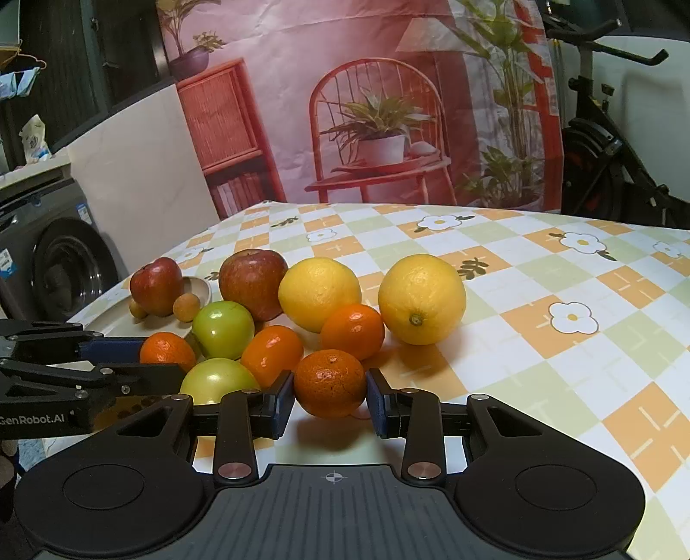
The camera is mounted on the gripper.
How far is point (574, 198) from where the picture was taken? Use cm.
About 97.3 cm.

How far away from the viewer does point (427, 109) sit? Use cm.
About 81.6 cm.

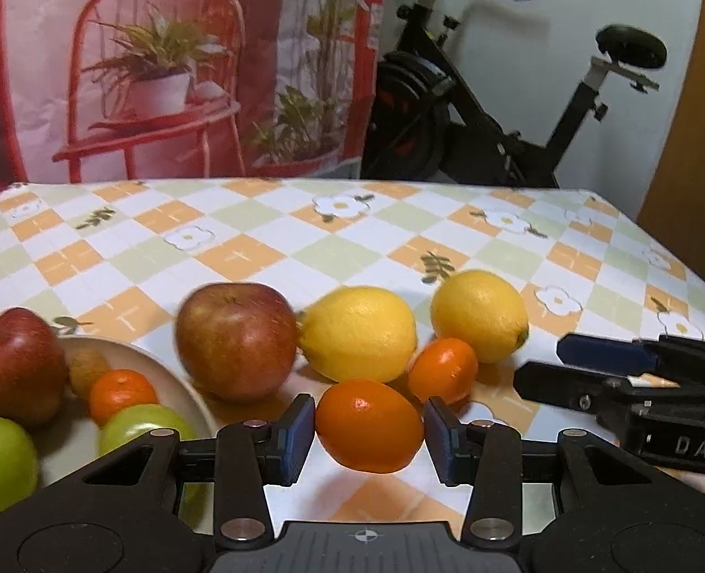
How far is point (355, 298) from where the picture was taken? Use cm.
About 22.0 cm.

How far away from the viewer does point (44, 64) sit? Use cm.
About 51.0 cm.

